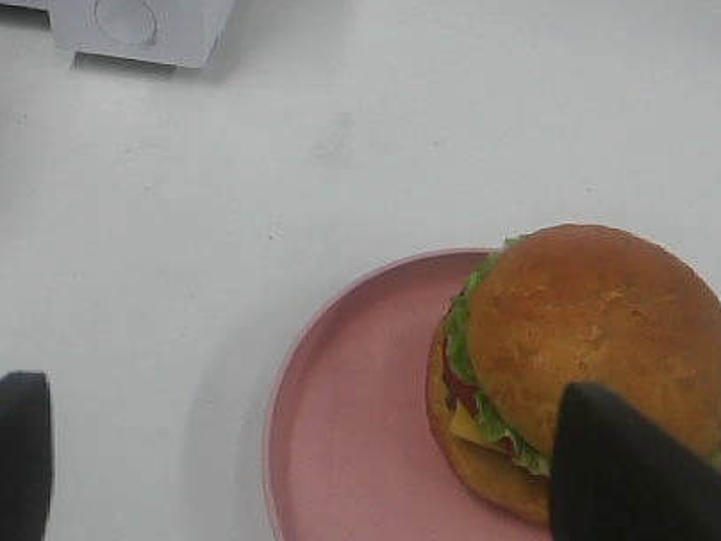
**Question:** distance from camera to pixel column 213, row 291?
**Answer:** 0.432 m.

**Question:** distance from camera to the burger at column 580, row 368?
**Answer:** 0.296 m.

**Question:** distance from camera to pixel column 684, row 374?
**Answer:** 0.291 m.

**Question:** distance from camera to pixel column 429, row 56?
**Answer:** 0.563 m.

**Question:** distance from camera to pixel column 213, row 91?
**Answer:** 0.526 m.

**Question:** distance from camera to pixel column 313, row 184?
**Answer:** 0.483 m.

